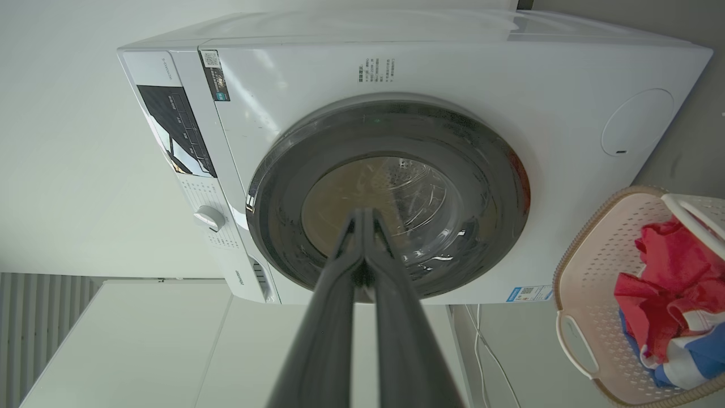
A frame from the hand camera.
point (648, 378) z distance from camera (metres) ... 0.41
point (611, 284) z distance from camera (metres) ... 0.52
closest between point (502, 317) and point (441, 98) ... point (441, 98)
